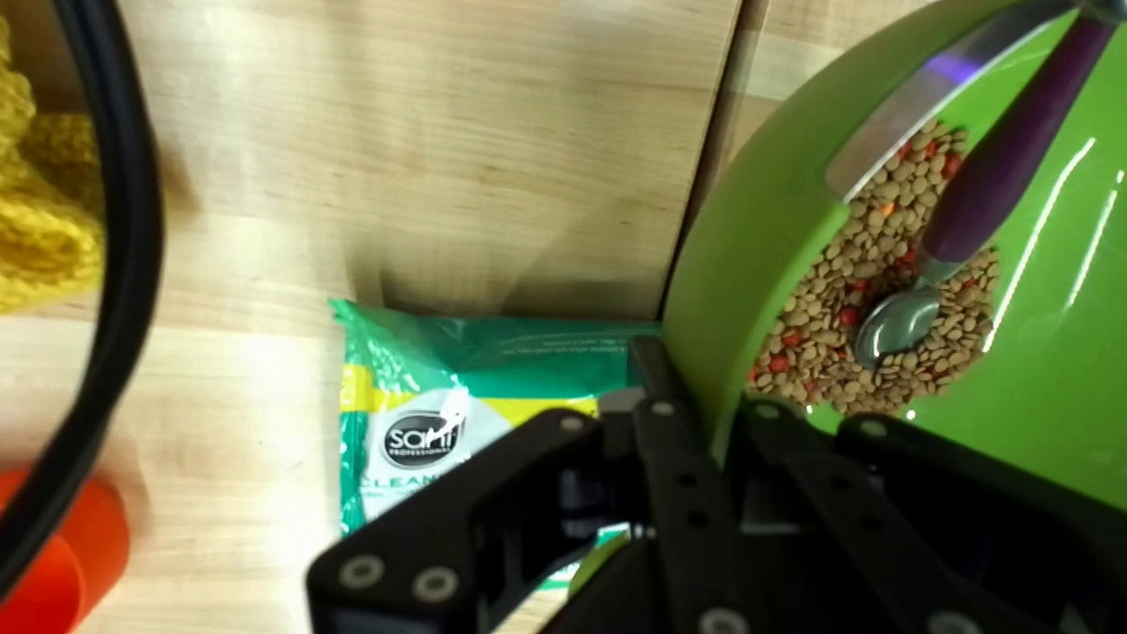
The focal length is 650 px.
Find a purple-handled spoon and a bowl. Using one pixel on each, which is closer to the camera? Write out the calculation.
Purple-handled spoon: pixel (994, 167), depth ~ 15.0 cm
Bowl: pixel (749, 238), depth ~ 12.6 cm
Comparison: 12.6 < 15.0
Closer: bowl
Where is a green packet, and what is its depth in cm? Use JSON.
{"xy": [492, 361], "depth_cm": 26.9}
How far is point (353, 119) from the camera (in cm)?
26.3
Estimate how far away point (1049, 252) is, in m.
0.208
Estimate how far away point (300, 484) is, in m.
0.322
